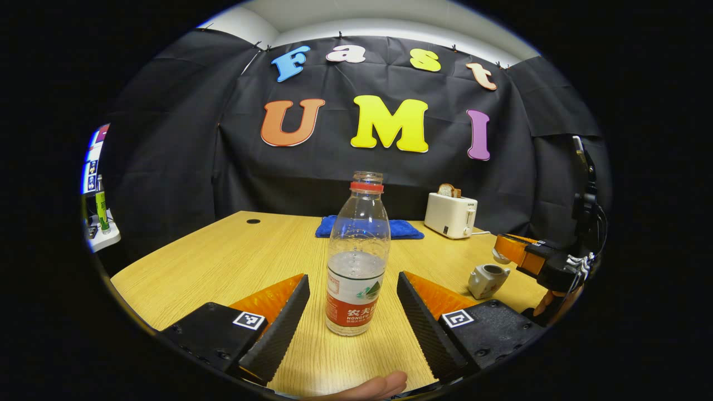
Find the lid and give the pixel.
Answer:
[501, 260]

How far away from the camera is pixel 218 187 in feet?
2.028

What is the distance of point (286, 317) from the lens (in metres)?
0.080

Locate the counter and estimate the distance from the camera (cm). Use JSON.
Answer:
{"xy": [223, 262], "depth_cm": 26.1}

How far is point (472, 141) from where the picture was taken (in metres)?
0.613

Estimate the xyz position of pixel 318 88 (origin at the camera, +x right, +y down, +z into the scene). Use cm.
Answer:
(-17.0, -58.8, 63.3)

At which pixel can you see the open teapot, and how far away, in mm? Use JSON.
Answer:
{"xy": [486, 280], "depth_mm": 197}

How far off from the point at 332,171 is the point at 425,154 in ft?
1.255

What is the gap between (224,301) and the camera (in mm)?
162

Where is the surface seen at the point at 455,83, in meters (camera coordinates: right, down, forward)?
(0.515, -0.693, 0.590)

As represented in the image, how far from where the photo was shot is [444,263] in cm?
35.4

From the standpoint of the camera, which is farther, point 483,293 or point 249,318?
point 483,293

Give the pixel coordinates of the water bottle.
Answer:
(356,262)

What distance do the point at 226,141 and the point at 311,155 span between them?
0.442m

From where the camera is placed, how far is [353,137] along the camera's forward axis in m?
0.644

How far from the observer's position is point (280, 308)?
8.6 centimetres

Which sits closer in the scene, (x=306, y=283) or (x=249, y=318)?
(x=249, y=318)

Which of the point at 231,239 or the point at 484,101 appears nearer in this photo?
the point at 231,239

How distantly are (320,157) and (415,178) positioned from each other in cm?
38.1

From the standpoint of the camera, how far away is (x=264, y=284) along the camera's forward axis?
230 mm

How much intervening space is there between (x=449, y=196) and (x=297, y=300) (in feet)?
1.897
